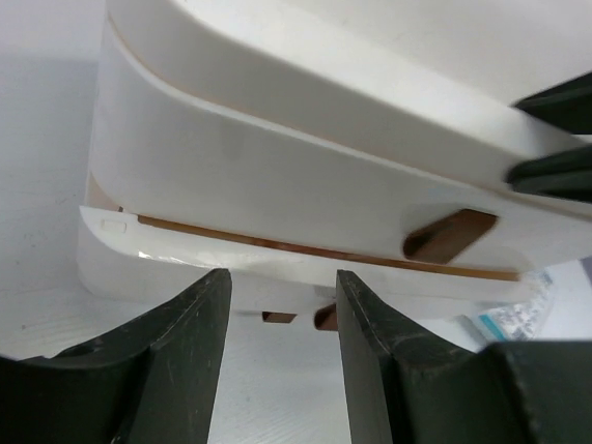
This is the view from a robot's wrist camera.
From the viewpoint of this photo, point (416, 121) is 4.1 inches away.
Looking through the camera, point (296, 374) is about 12.8 inches away.
The estimated distance from point (159, 113) to point (151, 161) is 1.0 inches.
The camera sees point (159, 113) at a depth of 4.0 inches.
In camera coordinates, point (486, 78) has a depth of 5.6 inches.
